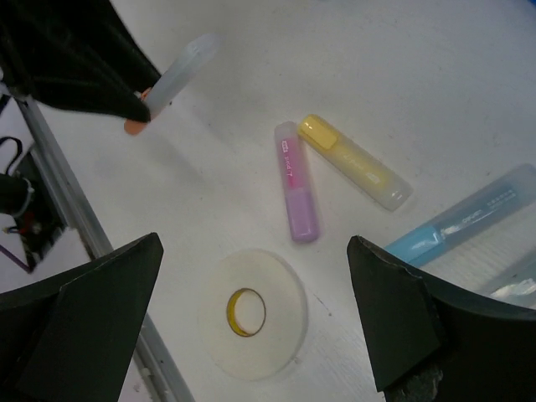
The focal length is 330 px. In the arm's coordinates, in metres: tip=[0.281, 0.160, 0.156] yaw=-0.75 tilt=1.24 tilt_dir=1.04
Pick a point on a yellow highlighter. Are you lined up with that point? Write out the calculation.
Yellow highlighter: at (357, 163)
Going straight down, the gripper lands at: (351, 269)
Error right in the image ~ 0.015 m
Error up in the image ~ 0.082 m
Image right, in the arm's axes = (cos(yaw), sin(yaw)) = (cos(-0.75), sin(-0.75)) = (0.732, -0.682)
Image up, in the arm's axes = (-sin(yaw), cos(yaw)) = (0.682, 0.732)
Move = error right * image right + error up * image up = 0.015 * (0.732, -0.682) + 0.082 * (0.682, 0.732) = (0.067, 0.050) m
New position = tip + move = (0.281, 0.160) + (0.067, 0.050) = (0.348, 0.210) m
Length of the move = sqrt(0.067**2 + 0.050**2) = 0.084 m
Lined up (within 0.02 m)? 0.084 >= 0.02, so no
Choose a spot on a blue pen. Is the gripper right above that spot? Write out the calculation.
Blue pen: at (465, 221)
Going straight down, the gripper lands at: (351, 269)
Error right in the image ~ 0.084 m
Error up in the image ~ 0.027 m
Image right, in the arm's axes = (cos(yaw), sin(yaw)) = (cos(-0.75), sin(-0.75)) = (0.732, -0.682)
Image up, in the arm's axes = (-sin(yaw), cos(yaw)) = (0.682, 0.732)
Move = error right * image right + error up * image up = 0.084 * (0.732, -0.682) + 0.027 * (0.682, 0.732) = (0.080, -0.038) m
New position = tip + move = (0.281, 0.160) + (0.080, -0.038) = (0.361, 0.122) m
Length of the move = sqrt(0.080**2 + (-0.038)**2) = 0.089 m
Lined up (within 0.02 m)? 0.089 >= 0.02, so no
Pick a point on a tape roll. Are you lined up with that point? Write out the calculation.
Tape roll: at (251, 315)
Going straight down, the gripper lands at: (351, 269)
Error right in the image ~ -0.095 m
Error up in the image ~ -0.038 m
Image right, in the arm's axes = (cos(yaw), sin(yaw)) = (cos(-0.75), sin(-0.75)) = (0.732, -0.682)
Image up, in the arm's axes = (-sin(yaw), cos(yaw)) = (0.682, 0.732)
Move = error right * image right + error up * image up = -0.095 * (0.732, -0.682) + (-0.038) * (0.682, 0.732) = (-0.095, 0.037) m
New position = tip + move = (0.281, 0.160) + (-0.095, 0.037) = (0.186, 0.197) m
Length of the move = sqrt((-0.095)**2 + 0.037**2) = 0.102 m
Lined up (within 0.02 m)? 0.102 >= 0.02, so no
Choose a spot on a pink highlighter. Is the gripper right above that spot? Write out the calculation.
Pink highlighter: at (294, 193)
Going straight down, the gripper lands at: (351, 269)
Error right in the image ~ -0.041 m
Error up in the image ~ 0.066 m
Image right, in the arm's axes = (cos(yaw), sin(yaw)) = (cos(-0.75), sin(-0.75)) = (0.732, -0.682)
Image up, in the arm's axes = (-sin(yaw), cos(yaw)) = (0.682, 0.732)
Move = error right * image right + error up * image up = -0.041 * (0.732, -0.682) + 0.066 * (0.682, 0.732) = (0.015, 0.076) m
New position = tip + move = (0.281, 0.160) + (0.015, 0.076) = (0.296, 0.236) m
Length of the move = sqrt(0.015**2 + 0.076**2) = 0.077 m
Lined up (within 0.02 m)? 0.077 >= 0.02, so no
